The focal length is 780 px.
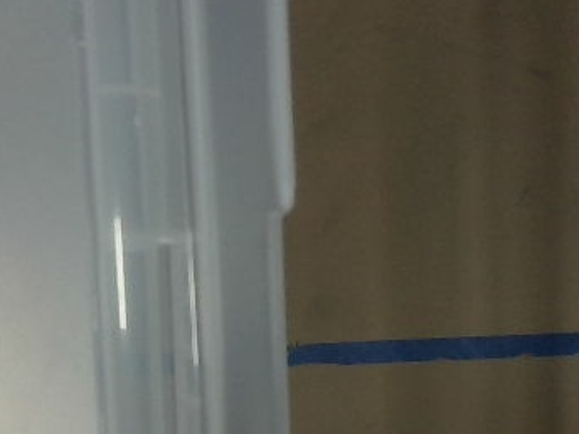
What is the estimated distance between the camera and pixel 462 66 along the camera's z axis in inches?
12.78

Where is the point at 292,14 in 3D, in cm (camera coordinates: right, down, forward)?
(0.1, -8.2, 32.3)

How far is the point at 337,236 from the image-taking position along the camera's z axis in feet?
1.083

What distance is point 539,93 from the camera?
0.325 metres

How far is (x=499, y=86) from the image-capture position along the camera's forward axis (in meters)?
0.325

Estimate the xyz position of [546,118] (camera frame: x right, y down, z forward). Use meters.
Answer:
(0.107, -0.041, 0.326)

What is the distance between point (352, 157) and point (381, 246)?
3.9 cm

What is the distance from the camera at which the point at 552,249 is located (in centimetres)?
33.1

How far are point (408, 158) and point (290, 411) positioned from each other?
0.393 feet

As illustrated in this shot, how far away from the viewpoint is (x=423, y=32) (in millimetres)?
323

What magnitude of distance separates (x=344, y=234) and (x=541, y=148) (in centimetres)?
8.9

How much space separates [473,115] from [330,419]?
0.143m

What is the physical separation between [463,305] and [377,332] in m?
0.038

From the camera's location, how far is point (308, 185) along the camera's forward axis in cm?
32.8

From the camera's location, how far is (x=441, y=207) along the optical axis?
1.080 ft

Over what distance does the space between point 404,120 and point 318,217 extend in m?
0.054

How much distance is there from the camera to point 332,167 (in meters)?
0.328

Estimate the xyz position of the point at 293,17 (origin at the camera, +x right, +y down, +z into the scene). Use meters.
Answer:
(0.002, -0.081, 0.323)
